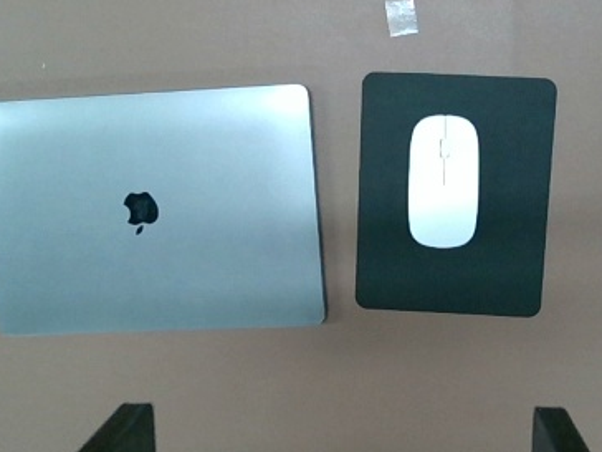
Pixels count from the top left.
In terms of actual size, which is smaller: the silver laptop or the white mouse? the white mouse
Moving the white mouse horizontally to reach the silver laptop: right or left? left
